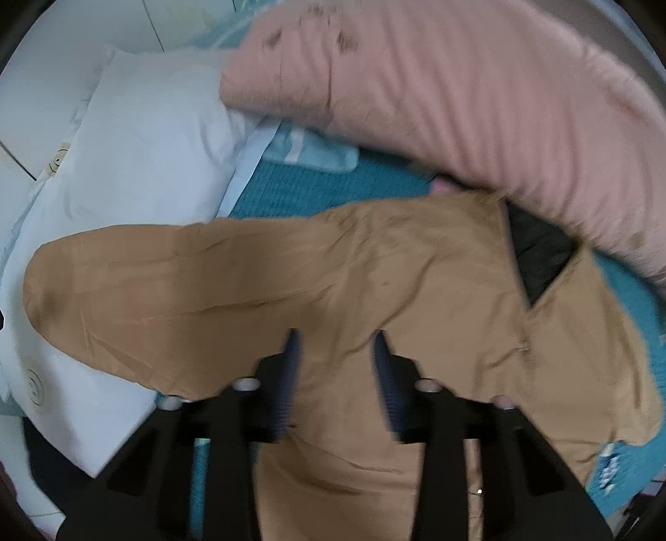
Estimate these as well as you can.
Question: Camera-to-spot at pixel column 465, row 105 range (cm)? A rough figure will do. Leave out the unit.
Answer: 20

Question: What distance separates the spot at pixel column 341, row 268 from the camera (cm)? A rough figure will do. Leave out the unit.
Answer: 25

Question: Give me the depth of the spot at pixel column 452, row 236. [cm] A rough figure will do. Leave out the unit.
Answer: 27

